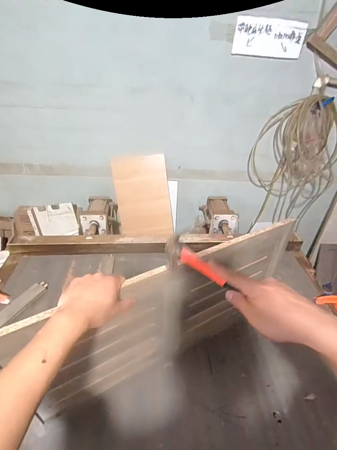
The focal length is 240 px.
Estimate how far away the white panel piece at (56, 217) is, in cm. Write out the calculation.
Edge pixels: (30, 222), (76, 217)
Physical size: about 28.1 cm
Apparent size = sqrt((76 - 30)^2 + (222 - 217)^2) = 46 px
Depth = focal length * physical size / apparent size = 240 * 28.1 / 46 = 146.6 cm
